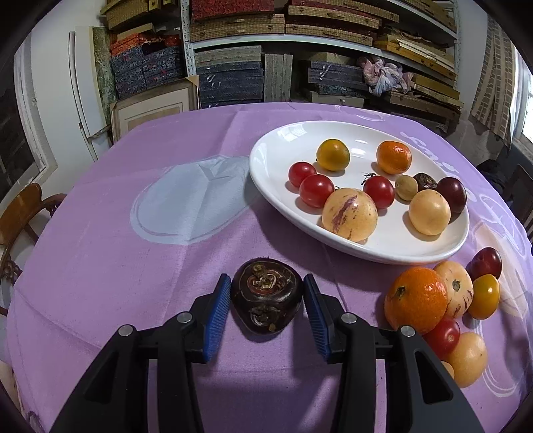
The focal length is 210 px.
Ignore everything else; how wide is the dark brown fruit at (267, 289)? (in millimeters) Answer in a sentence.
The true width of the dark brown fruit at (267, 289) is 42 millimeters.
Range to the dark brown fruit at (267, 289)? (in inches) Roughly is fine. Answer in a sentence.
The dark brown fruit at (267, 289) is at a depth of 4 inches.
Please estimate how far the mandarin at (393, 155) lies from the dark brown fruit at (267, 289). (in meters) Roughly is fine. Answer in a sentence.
The 3D distance between the mandarin at (393, 155) and the dark brown fruit at (267, 289) comes to 0.21 meters.
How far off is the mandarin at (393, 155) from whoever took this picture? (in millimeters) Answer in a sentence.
Measured from the camera, the mandarin at (393, 155) is 202 millimeters away.
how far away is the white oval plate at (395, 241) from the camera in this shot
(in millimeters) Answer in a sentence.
Looking through the camera, the white oval plate at (395, 241) is about 155 millimeters away.
